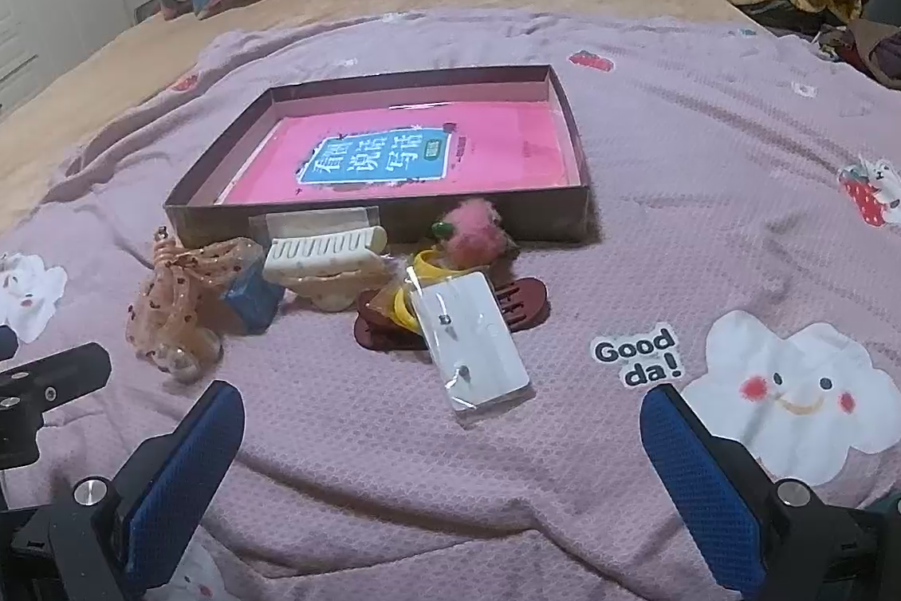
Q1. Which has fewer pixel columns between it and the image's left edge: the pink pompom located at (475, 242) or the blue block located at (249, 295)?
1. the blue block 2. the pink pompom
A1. 1. the blue block

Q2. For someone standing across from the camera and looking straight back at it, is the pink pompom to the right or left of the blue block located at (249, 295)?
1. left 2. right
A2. 1. left

